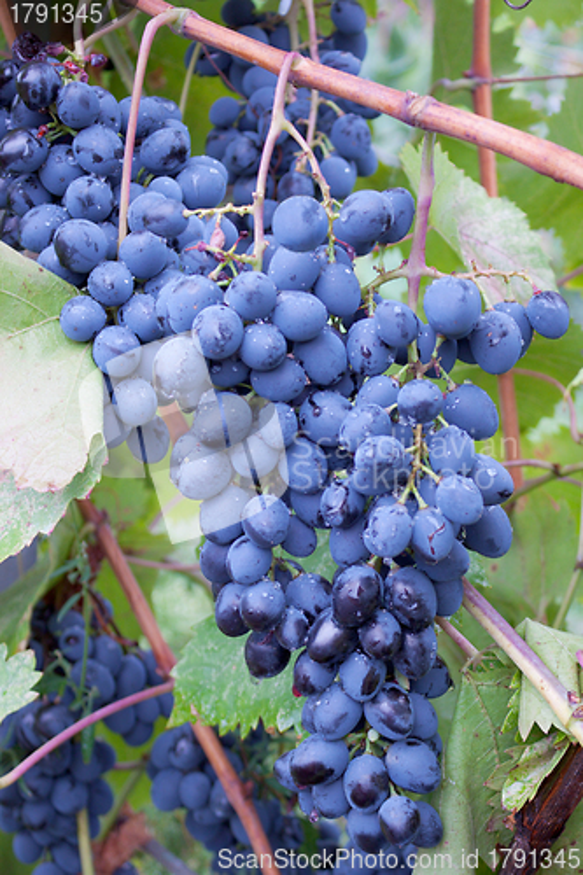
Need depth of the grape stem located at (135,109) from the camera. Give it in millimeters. Approx. 357 mm.
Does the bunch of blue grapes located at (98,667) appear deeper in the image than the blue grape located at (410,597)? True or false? True.
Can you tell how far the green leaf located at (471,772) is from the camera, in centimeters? Approx. 35.0 cm.
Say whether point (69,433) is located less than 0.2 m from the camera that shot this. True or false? False.
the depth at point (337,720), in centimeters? Approx. 32.3 cm.
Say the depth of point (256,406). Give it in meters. Approx. 0.333 m.
